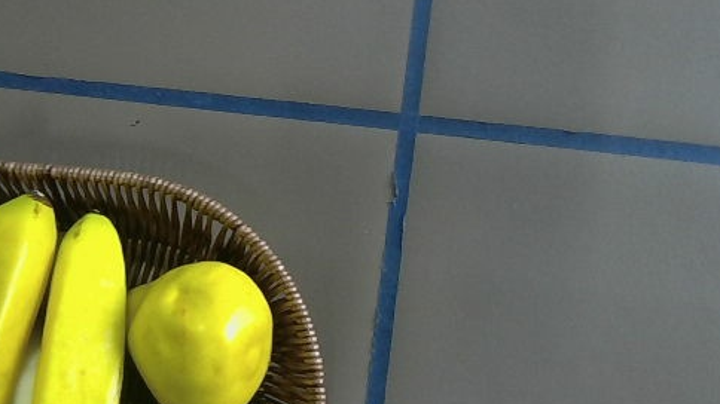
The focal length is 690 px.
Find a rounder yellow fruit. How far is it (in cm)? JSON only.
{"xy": [200, 333], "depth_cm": 30.8}
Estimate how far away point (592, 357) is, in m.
0.37
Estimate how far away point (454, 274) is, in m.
0.38
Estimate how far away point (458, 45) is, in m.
0.39
